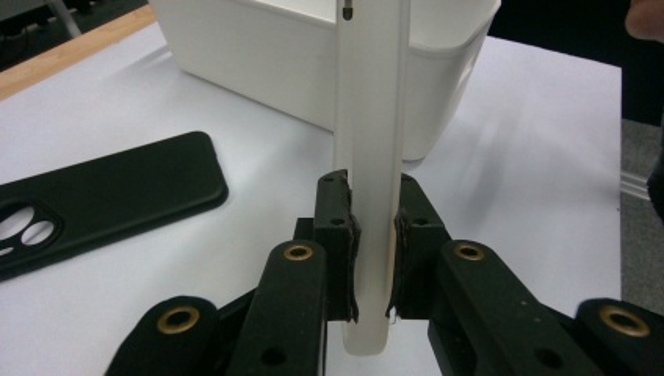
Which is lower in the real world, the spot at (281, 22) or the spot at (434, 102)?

the spot at (434, 102)

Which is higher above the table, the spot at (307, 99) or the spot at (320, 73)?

the spot at (320, 73)

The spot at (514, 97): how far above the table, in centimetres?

0.0 centimeters

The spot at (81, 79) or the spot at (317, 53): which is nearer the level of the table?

the spot at (81, 79)

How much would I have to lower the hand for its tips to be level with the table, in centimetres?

9.3 centimeters

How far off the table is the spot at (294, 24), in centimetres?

8.6 centimeters

